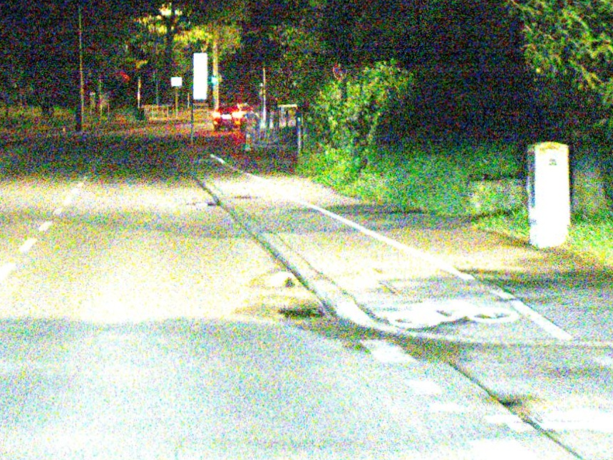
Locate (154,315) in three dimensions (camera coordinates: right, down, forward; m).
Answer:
(-1.21, 0.67, 19.35)

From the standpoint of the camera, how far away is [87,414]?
12.9 m

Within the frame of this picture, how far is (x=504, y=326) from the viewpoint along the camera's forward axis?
1804 cm

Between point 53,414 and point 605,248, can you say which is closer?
point 53,414

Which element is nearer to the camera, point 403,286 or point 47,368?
point 47,368

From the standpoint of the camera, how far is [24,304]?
20086 millimetres

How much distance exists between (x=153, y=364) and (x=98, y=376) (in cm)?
103

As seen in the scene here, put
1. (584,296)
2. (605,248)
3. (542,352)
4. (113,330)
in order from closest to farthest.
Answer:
(542,352) → (113,330) → (584,296) → (605,248)

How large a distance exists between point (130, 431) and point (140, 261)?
14161 mm

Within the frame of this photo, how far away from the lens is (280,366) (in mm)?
15453

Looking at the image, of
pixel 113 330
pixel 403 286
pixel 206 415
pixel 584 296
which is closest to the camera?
pixel 206 415

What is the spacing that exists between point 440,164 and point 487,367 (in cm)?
2543

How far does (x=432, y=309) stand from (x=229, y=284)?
4060 mm

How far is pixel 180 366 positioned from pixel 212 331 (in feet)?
8.86

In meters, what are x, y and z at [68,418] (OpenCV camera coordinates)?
(-1.24, 0.97, 12.62)

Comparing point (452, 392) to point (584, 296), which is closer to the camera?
point (452, 392)

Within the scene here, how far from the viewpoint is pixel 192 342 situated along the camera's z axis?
670 inches

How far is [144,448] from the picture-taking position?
11564 mm

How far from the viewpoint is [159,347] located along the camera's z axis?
16.7 meters

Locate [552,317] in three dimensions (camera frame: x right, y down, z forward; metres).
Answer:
(1.83, 0.65, 18.40)

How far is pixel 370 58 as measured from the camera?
5350 cm

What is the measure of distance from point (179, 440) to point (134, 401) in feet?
5.31

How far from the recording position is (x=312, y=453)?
11388mm
